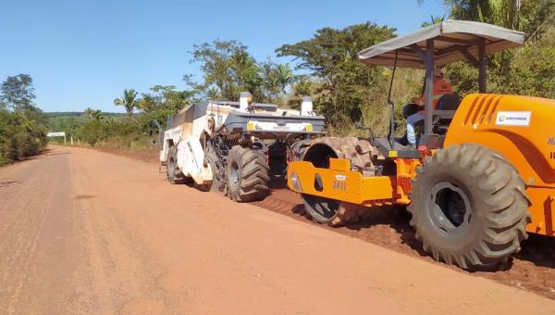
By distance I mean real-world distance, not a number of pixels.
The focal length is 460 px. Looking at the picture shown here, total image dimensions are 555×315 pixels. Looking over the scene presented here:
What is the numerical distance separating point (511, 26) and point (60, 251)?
14.0m

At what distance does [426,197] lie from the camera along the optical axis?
4.88m

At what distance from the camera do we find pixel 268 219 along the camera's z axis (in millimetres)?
7316

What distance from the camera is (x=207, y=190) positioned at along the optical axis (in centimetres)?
1144

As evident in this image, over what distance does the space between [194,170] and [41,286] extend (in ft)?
22.4

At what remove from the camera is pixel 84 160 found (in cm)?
2688

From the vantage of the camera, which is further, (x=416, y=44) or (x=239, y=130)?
(x=239, y=130)

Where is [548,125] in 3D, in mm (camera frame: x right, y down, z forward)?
(2418, -285, 4117)

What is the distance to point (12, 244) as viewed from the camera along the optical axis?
6.28m

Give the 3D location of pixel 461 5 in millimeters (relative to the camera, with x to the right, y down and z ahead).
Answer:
(6017, -4986, 15094)

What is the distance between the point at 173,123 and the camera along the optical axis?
13930 mm

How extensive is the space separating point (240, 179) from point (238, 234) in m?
3.01

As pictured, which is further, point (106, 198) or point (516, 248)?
point (106, 198)

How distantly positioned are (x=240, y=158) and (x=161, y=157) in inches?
248

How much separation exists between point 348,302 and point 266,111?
712 cm

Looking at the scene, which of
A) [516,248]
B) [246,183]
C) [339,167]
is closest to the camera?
[516,248]

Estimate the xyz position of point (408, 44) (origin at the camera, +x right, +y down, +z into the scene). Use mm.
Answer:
(1568, -1347, 5520)

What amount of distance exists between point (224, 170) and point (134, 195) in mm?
2159

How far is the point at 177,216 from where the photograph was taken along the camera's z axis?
7.75 meters

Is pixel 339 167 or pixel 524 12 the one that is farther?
pixel 524 12

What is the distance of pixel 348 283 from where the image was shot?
4195mm

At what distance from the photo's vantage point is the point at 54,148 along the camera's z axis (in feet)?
179

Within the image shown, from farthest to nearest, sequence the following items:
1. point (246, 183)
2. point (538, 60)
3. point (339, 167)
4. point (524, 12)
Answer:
point (524, 12), point (538, 60), point (246, 183), point (339, 167)
